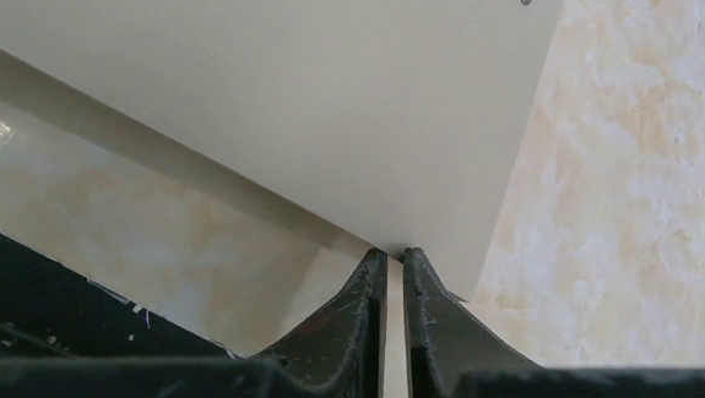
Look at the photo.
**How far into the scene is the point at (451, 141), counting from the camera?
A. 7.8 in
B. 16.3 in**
A

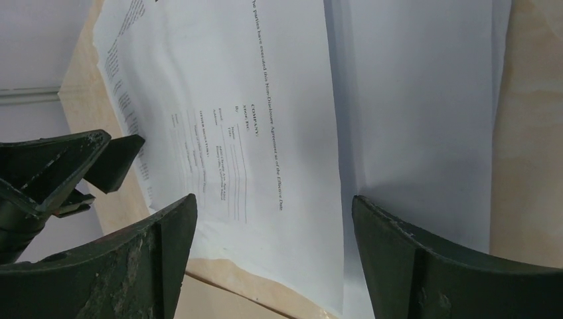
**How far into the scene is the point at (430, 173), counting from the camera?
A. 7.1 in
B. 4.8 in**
B

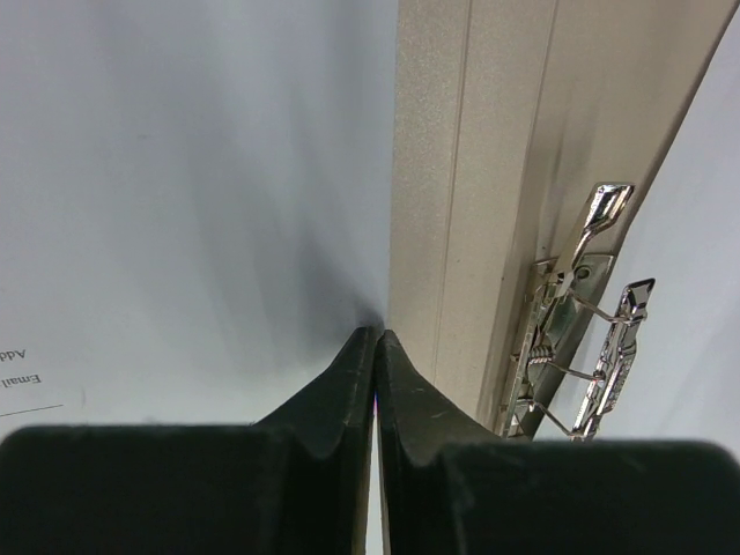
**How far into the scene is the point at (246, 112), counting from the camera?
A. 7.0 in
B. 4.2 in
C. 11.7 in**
B

